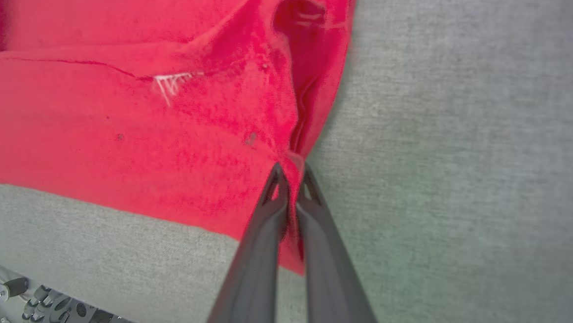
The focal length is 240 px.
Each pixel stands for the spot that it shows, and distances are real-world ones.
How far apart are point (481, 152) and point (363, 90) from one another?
52 millimetres

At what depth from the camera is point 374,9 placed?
0.095 metres

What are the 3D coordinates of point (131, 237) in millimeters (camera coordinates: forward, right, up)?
(137, -88, -43)

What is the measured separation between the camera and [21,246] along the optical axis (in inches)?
6.33

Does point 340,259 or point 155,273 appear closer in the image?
point 340,259

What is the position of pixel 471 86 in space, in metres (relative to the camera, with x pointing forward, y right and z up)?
(0.090, 0.072, 0.029)

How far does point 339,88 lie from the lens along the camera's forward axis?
0.100 metres

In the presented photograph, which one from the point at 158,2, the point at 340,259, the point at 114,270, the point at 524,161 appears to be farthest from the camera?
the point at 114,270

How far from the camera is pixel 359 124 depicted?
10.0 centimetres

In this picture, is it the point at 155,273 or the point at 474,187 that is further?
the point at 155,273

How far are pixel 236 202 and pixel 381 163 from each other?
6.7 cm

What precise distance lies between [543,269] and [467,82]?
0.081m

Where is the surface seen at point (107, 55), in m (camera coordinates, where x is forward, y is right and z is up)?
(0.124, -0.095, 0.057)

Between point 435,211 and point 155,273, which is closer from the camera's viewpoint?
point 435,211

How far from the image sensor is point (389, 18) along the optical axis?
9.4 cm

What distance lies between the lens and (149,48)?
117mm

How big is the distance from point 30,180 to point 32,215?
0.085 feet

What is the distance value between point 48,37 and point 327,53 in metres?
0.170

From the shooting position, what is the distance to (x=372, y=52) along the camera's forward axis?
96mm

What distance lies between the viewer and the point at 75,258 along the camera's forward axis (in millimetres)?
149

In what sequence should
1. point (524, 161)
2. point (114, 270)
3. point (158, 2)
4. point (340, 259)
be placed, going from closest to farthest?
point (340, 259) → point (524, 161) → point (158, 2) → point (114, 270)

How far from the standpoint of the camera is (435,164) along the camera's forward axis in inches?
3.77
